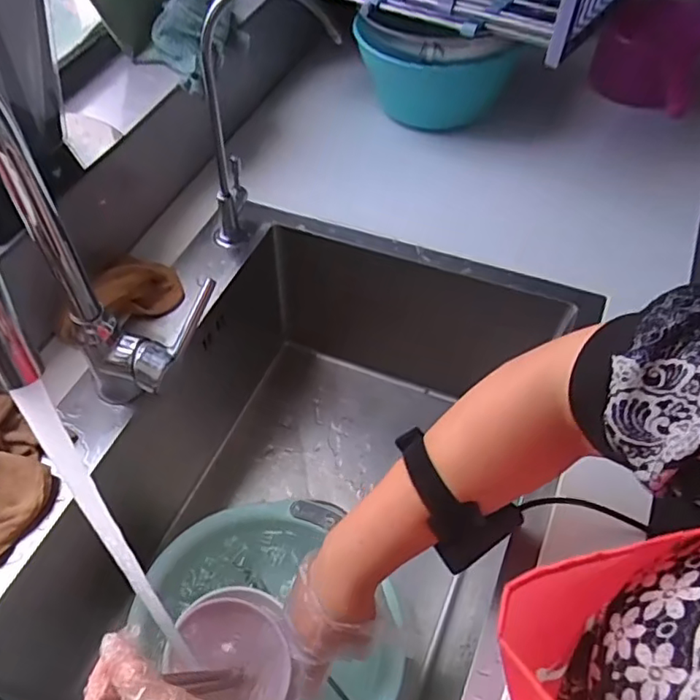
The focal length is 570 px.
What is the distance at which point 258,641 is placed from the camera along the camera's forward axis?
510 mm

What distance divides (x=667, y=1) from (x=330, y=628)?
0.975 m

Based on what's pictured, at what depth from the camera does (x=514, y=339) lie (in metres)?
0.682

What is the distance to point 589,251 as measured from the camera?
3.068 ft

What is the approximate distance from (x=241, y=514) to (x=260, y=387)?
271mm

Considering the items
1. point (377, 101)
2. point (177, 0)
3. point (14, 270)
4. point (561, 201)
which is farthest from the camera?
point (561, 201)

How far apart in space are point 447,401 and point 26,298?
20.63 inches

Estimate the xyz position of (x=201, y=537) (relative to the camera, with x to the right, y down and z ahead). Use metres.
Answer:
(-0.158, 0.198, 0.565)

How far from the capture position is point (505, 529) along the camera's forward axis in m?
0.431

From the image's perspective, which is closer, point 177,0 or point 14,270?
point 14,270

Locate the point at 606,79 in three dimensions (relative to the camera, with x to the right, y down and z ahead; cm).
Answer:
(34.6, -36.4, 89.9)

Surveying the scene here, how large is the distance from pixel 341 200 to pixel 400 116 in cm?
15.4

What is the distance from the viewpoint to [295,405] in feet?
2.629

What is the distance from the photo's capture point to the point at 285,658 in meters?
0.494

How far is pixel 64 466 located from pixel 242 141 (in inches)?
27.57

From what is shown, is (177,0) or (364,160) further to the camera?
(364,160)

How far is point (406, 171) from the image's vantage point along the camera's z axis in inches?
34.83

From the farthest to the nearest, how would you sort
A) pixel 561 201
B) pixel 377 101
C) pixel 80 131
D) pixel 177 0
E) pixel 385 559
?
pixel 561 201
pixel 377 101
pixel 177 0
pixel 80 131
pixel 385 559

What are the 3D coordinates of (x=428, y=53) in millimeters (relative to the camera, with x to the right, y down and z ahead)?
(83, -337, 732)

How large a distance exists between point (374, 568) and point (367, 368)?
43.7cm

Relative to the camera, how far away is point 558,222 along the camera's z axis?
915 millimetres

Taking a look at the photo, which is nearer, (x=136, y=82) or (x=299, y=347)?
(x=136, y=82)

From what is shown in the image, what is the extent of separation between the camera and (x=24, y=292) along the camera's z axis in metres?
0.537
